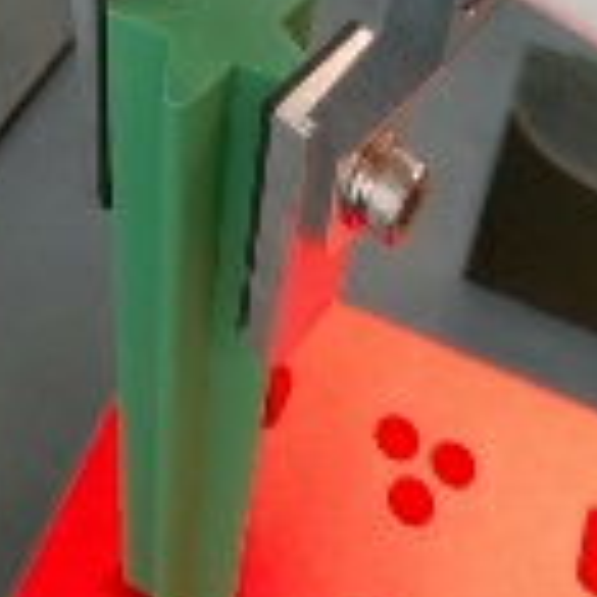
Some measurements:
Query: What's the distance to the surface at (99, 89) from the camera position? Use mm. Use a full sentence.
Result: The surface at (99, 89) appears at a camera distance of 135 mm.
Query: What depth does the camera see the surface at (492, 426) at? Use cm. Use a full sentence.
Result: Looking through the camera, the surface at (492, 426) is about 29.5 cm away.
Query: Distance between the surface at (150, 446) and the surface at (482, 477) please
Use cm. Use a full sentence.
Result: The distance of the surface at (150, 446) from the surface at (482, 477) is about 14.2 cm.
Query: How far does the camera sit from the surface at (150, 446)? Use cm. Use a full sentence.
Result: Along the camera's viewing axis, the surface at (150, 446) is 18.0 cm out.
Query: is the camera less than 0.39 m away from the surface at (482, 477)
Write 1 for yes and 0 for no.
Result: 1
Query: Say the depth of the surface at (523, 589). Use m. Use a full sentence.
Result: The surface at (523, 589) has a depth from the camera of 0.263 m.
